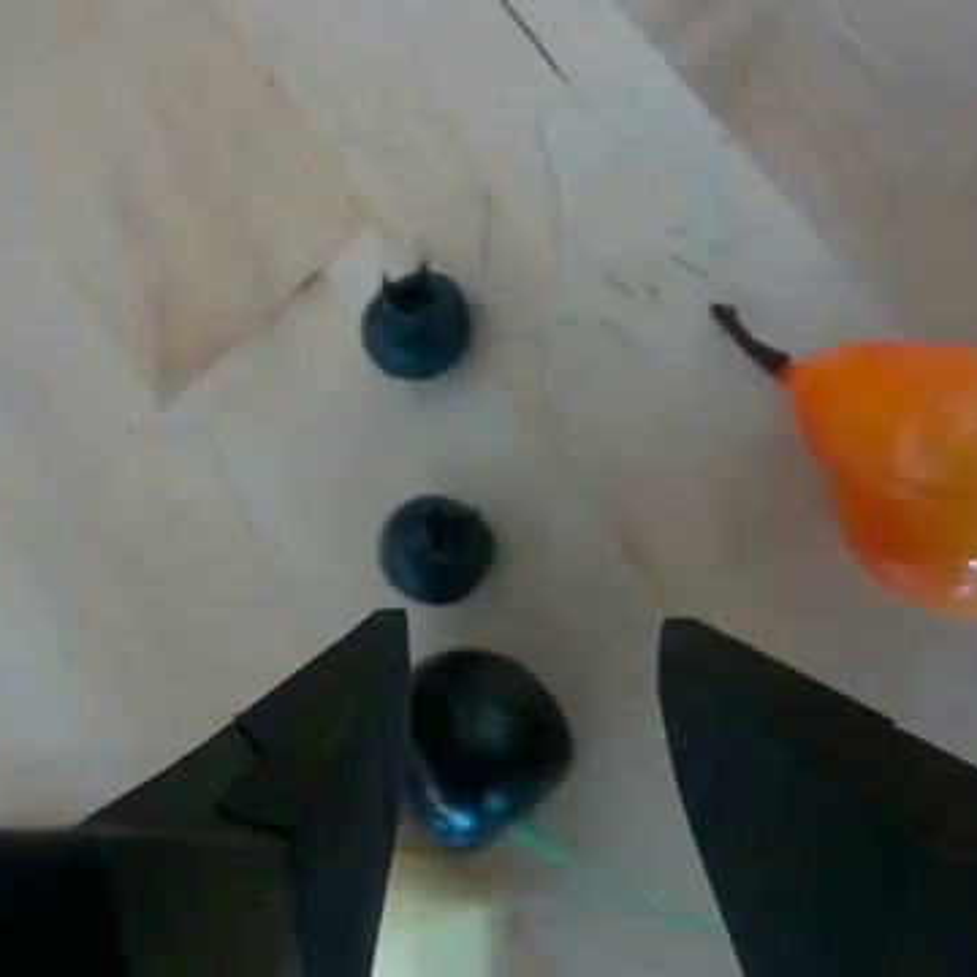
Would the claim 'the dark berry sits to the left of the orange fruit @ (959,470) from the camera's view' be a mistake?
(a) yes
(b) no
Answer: (b) no
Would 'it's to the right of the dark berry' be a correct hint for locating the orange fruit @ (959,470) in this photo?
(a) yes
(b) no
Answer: (a) yes
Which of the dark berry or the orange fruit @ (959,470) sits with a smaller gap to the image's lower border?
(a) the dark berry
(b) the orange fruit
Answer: (a) the dark berry
